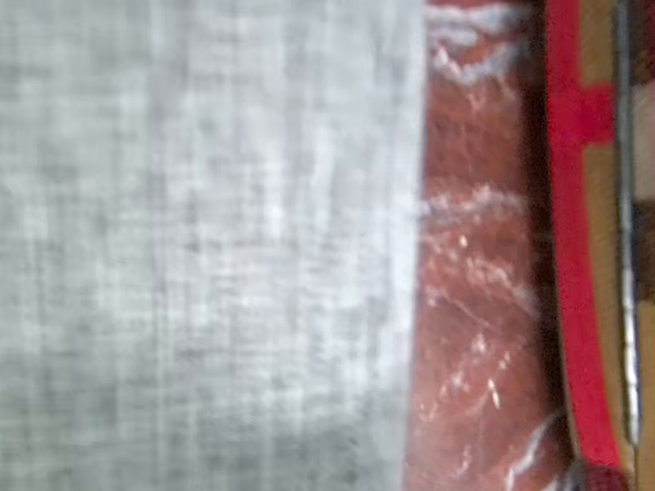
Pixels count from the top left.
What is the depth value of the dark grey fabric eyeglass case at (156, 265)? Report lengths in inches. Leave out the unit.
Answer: 2.4
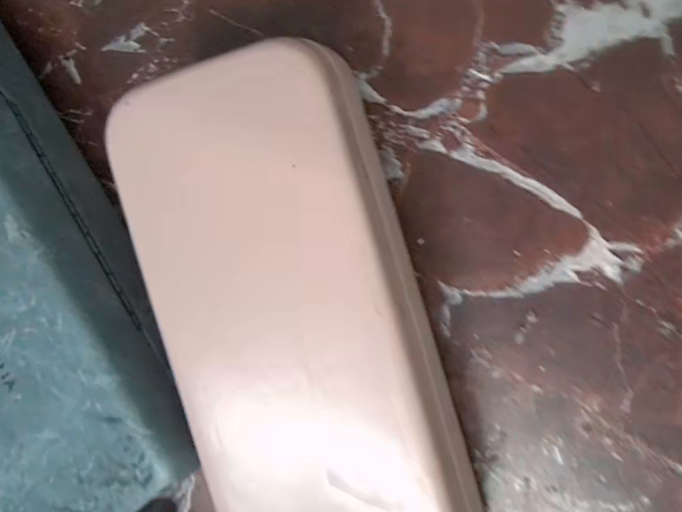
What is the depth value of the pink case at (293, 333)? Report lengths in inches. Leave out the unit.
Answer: 7.6
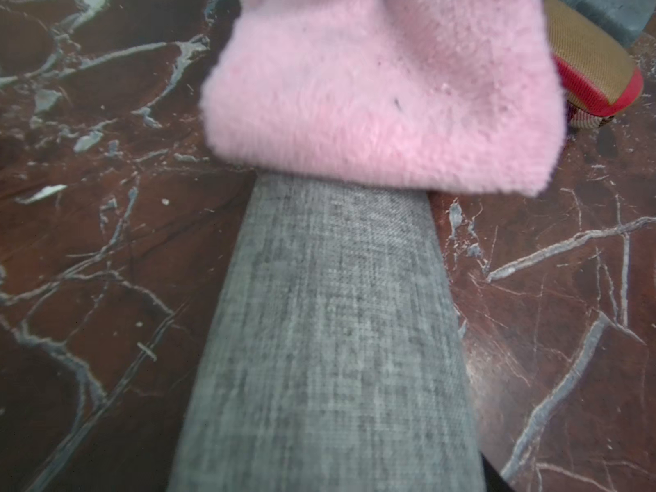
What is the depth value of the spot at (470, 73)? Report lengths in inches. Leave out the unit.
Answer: 3.1
